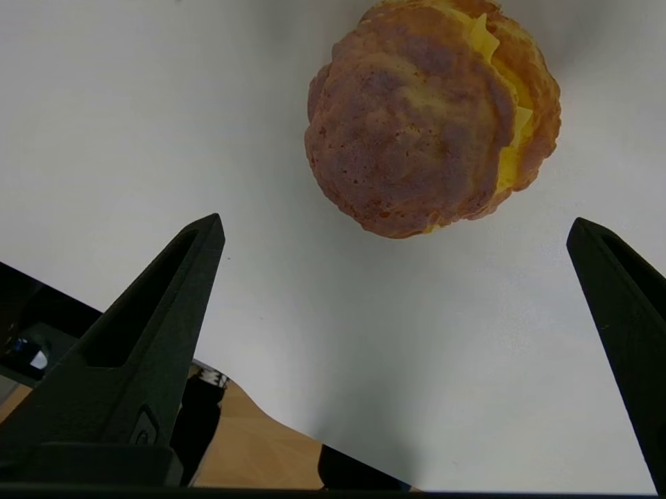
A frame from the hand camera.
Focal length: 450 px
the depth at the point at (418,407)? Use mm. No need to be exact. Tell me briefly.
Roughly 273 mm from the viewpoint.

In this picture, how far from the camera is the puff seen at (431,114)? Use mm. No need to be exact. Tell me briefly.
I'd estimate 110 mm.

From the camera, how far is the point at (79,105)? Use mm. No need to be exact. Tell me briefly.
Somewhere near 197 mm.

